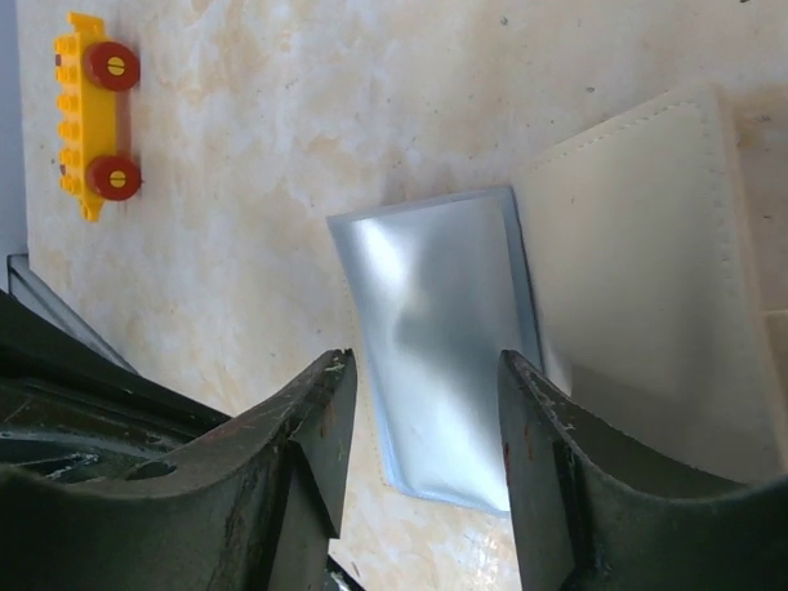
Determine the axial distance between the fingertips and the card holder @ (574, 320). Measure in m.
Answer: 0.011 m
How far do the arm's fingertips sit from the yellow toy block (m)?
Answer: 0.292 m
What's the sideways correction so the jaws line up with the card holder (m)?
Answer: right 0.042 m
